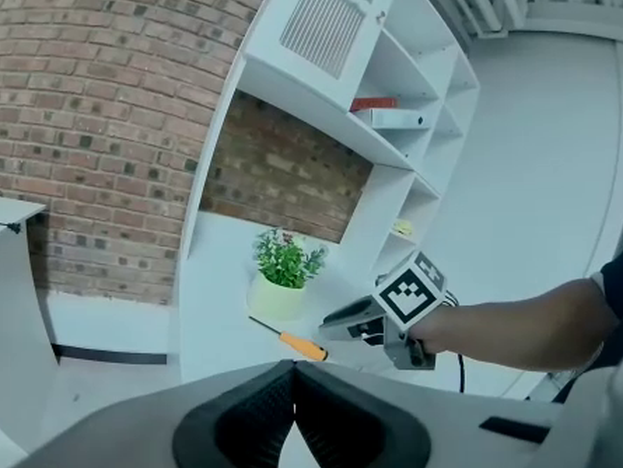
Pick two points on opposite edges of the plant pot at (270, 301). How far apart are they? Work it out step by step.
True span ≈ 11.9 cm
Edges: (248, 291), (299, 310)
Span in pixels = √((299 - 248)² + (310 - 291)²) = 54 px
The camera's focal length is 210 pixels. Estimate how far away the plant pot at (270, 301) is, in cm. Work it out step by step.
Distance = focal length × true span / span in pixels = 210 × 11.9 / 54 = 46.3 cm
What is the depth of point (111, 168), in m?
0.561
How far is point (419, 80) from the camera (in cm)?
58.0
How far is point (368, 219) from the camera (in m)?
0.904
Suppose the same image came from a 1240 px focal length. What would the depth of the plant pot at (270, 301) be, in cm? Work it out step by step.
Distance = focal length × true span / span in pixels = 1240 × 11.9 / 54 = 273.3 cm
